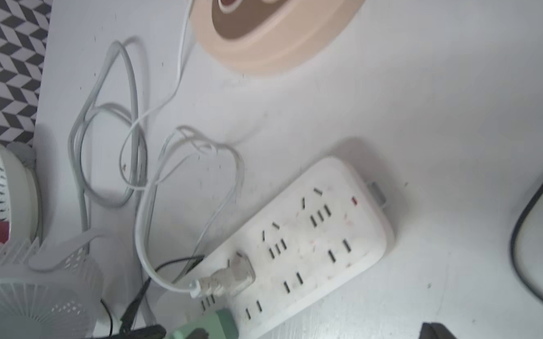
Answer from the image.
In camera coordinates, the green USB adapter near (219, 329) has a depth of 208 millimeters.
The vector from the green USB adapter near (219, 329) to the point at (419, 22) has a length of 250 millimeters.
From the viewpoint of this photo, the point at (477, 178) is 159 millimeters away.
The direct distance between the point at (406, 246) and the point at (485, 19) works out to 141 millimeters.
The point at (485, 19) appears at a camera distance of 165 millimeters.
